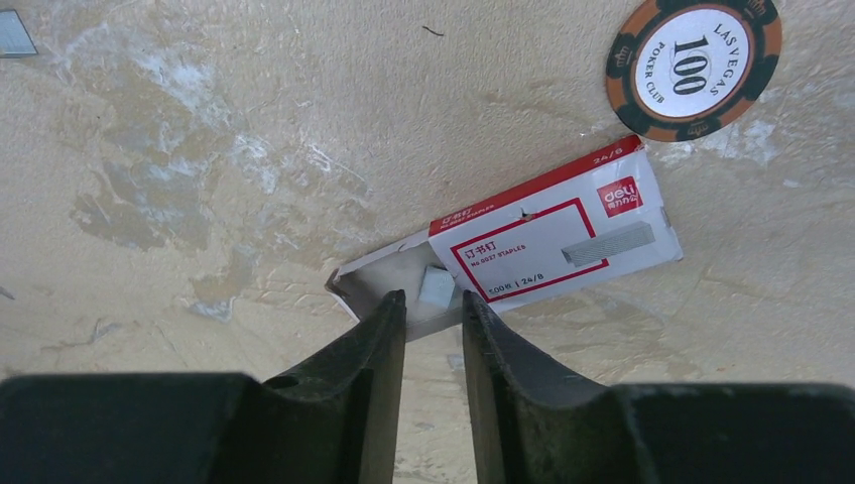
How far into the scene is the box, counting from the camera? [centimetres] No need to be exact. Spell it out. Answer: Thirteen centimetres.
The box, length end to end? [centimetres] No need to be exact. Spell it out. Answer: Eleven centimetres.
